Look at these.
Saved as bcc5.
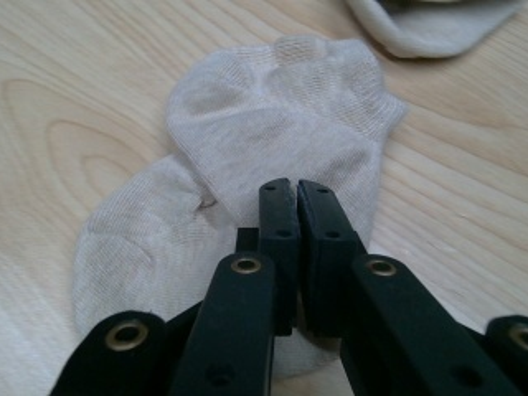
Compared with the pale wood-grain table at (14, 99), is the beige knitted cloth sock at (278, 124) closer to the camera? Yep
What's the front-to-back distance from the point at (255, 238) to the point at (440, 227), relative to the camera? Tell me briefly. By about 3.5cm.
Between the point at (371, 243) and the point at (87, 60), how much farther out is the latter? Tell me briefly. 3.7cm more distance.
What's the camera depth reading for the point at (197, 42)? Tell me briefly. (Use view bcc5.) Estimated at 15.5cm.
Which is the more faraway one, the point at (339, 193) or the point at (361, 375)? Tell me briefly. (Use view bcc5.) the point at (339, 193)
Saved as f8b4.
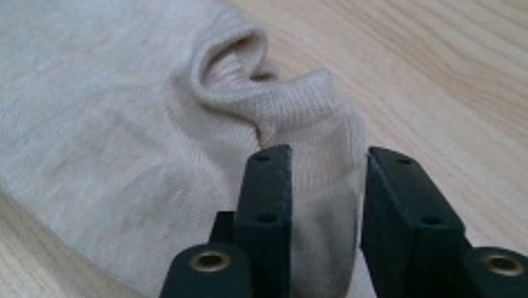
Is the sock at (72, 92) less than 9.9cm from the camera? Nope
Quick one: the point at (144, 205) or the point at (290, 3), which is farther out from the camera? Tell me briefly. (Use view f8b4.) The point at (290, 3) is more distant.
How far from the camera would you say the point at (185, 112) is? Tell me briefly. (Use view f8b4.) Estimated at 13.5cm.
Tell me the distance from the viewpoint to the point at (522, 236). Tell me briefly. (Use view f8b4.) The camera is 13.2cm from the point at (522, 236).
